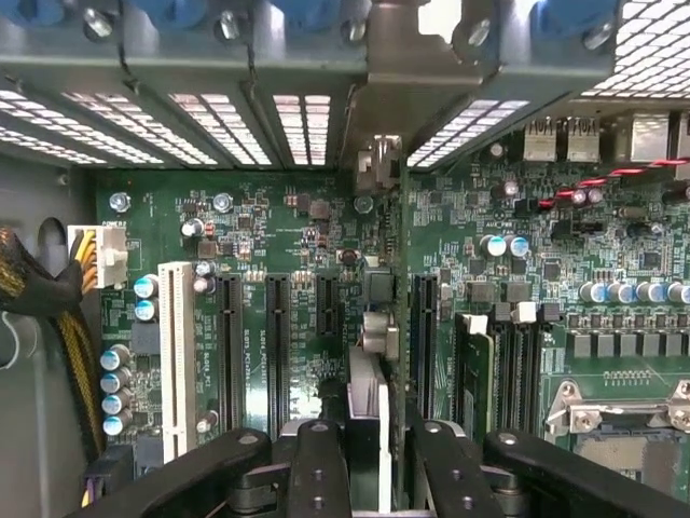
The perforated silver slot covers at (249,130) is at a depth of 11 centimetres.
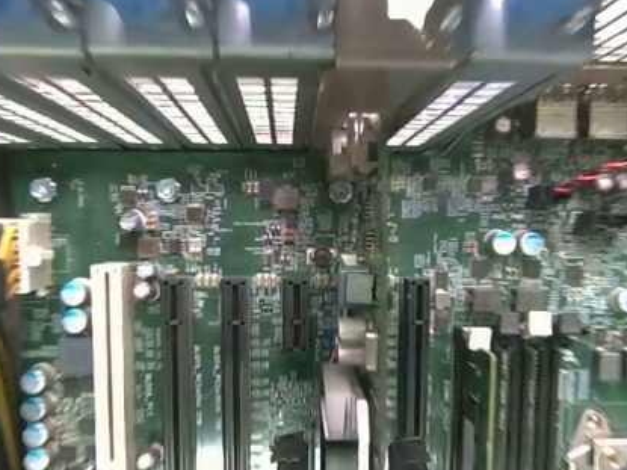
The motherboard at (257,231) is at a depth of 20 centimetres.
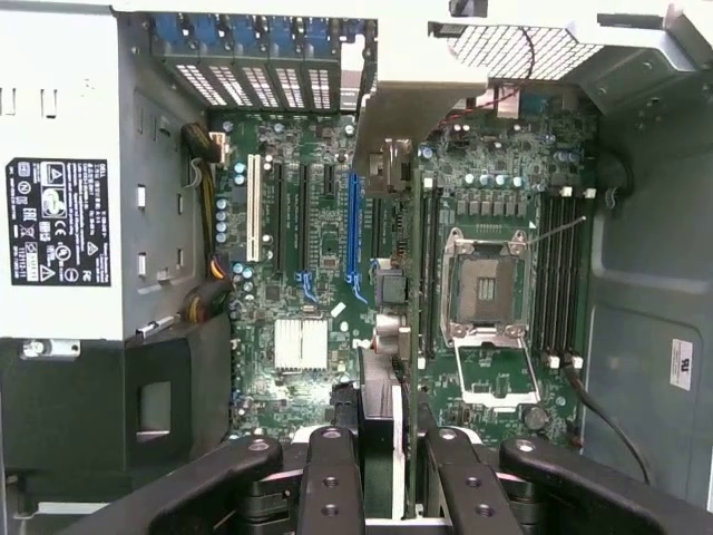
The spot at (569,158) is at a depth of 37 centimetres.
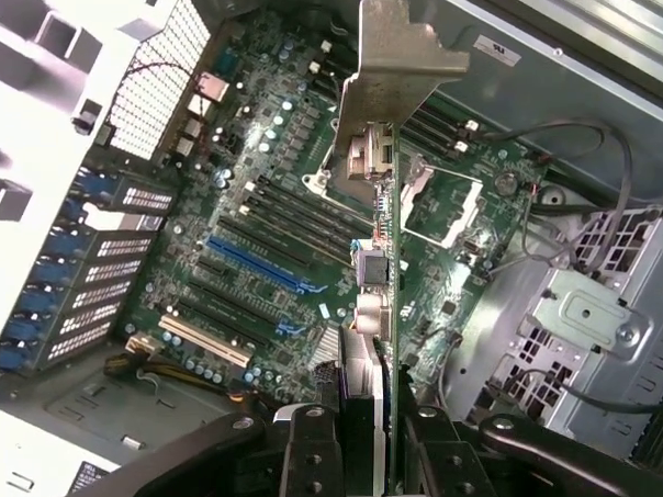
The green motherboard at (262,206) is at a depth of 38 centimetres.
